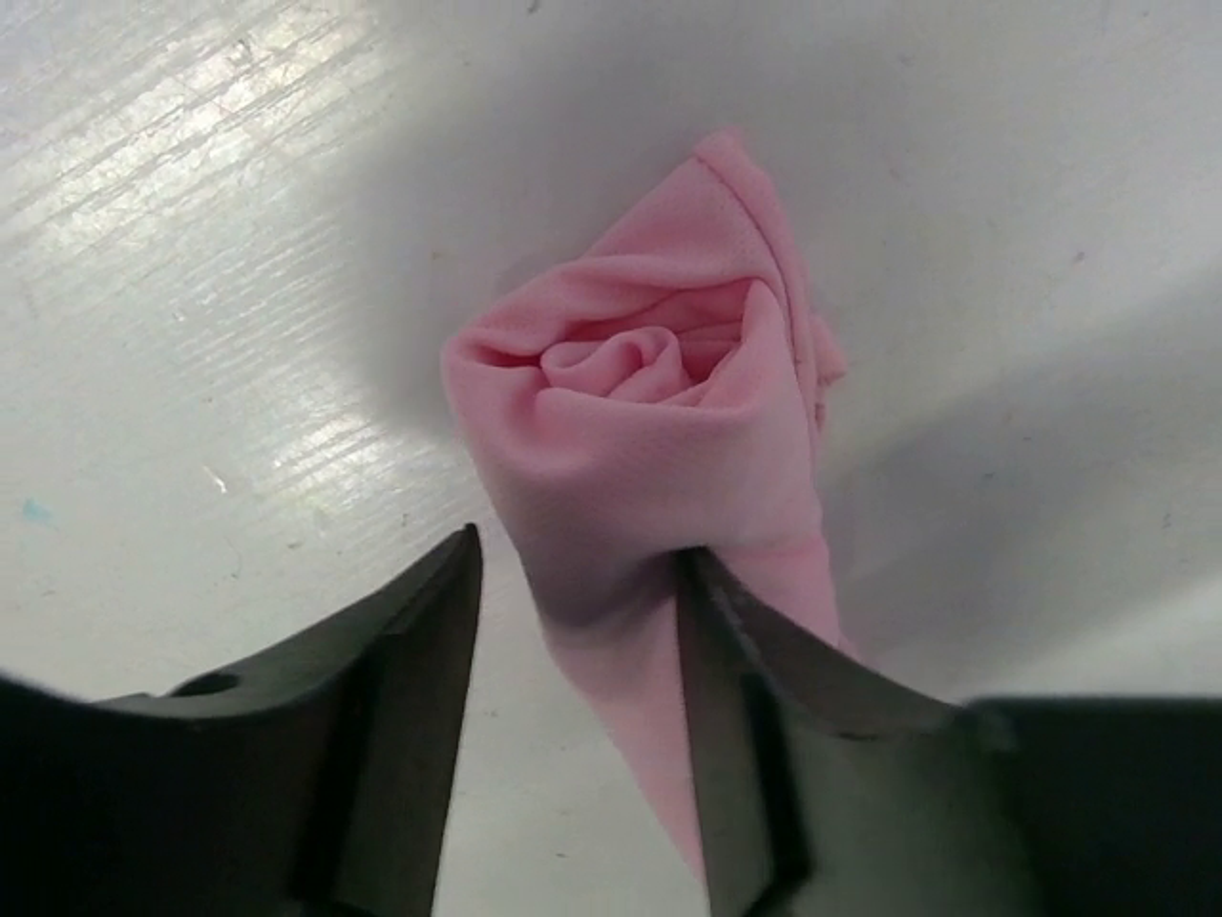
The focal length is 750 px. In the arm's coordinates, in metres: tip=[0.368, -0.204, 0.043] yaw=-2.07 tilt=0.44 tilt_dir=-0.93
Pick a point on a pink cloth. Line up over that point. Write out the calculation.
Pink cloth: pixel (638, 390)
Spot straight below the gripper: (578, 552)
Gap right in the image ≈ 0.013 m
Gap up in the image ≈ 0.031 m
Image right, in the arm's axes = (cos(yaw), sin(yaw)) = (cos(-2.07), sin(-2.07)) = (-0.479, -0.878)
Image up, in the arm's axes = (-sin(yaw), cos(yaw)) = (0.878, -0.479)
Move = gap right * image right + gap up * image up = 0.013 * (-0.479, -0.878) + 0.031 * (0.878, -0.479) = (0.021, -0.026) m
New position = tip + move = (0.368, -0.204) + (0.021, -0.026) = (0.389, -0.230) m
Length of the move = sqrt(0.021^2 + (-0.026)^2) = 0.033 m
Lined up to begin with (within 0.02 m)? 0.033 >= 0.02, so no
